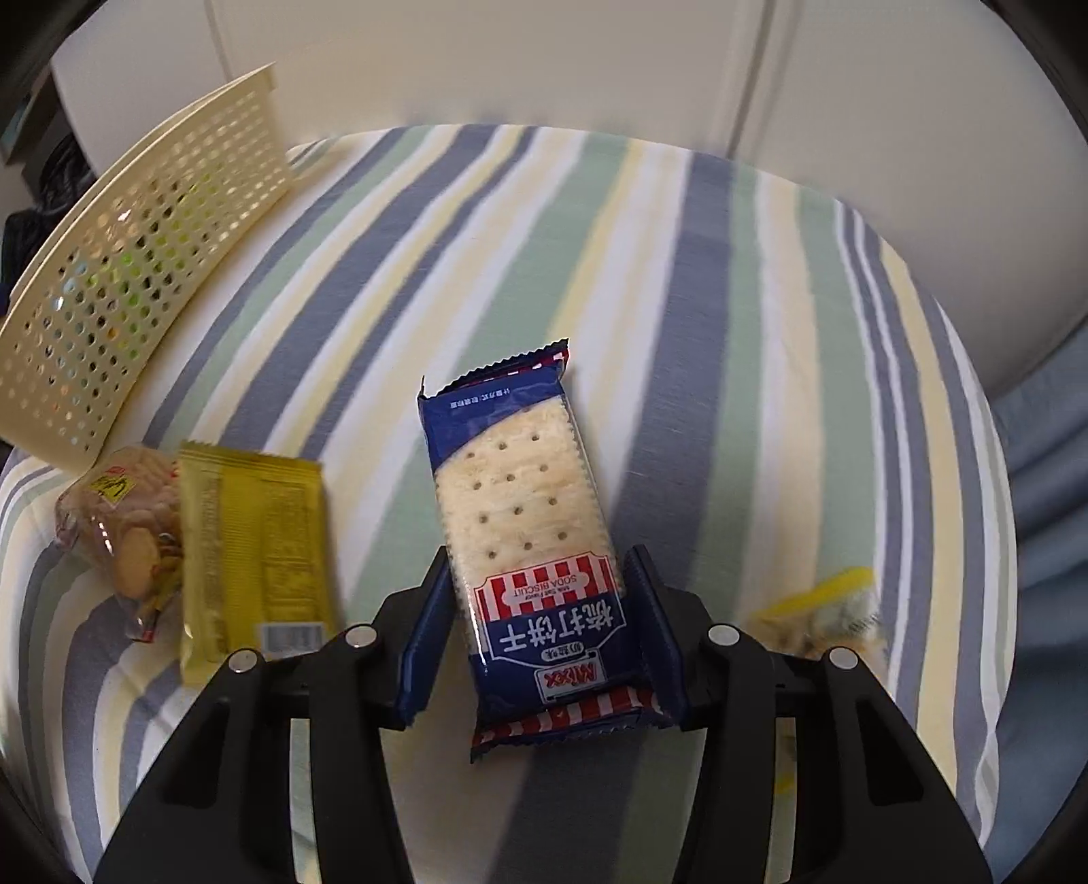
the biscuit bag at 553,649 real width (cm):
4.3
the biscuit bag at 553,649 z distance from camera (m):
0.097
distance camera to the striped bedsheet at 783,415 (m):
0.149
